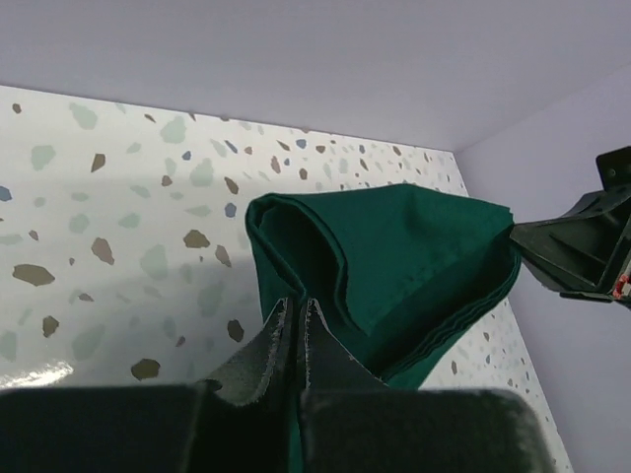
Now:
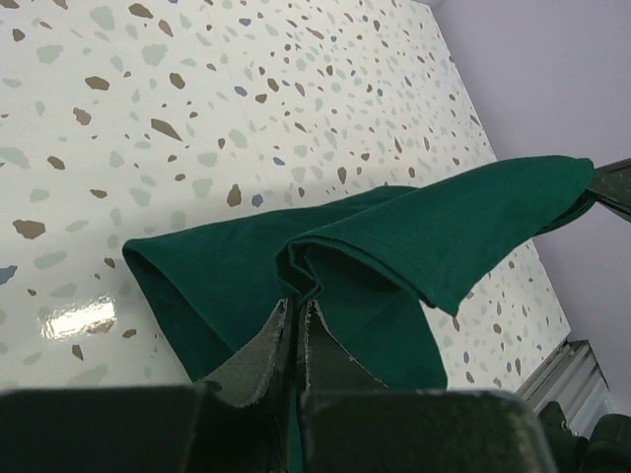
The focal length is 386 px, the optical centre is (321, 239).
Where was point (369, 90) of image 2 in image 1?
hidden
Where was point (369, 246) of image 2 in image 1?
moved
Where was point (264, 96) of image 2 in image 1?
hidden
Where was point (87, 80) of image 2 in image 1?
[133, 369]
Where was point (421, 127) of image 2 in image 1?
hidden
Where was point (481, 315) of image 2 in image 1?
out of view
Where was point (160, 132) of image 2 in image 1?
hidden
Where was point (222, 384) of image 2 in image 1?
on the gripper
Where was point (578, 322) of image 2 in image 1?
out of view
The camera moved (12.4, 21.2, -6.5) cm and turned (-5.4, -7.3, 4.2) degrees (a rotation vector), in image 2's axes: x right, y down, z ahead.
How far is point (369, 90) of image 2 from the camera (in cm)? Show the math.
Match in image 1: hidden, so can't triangulate
Estimated depth ≈ 57.8 cm
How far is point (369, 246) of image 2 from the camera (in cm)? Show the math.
Match in image 1: it moved, so can't triangulate
Estimated depth ≈ 15.7 cm
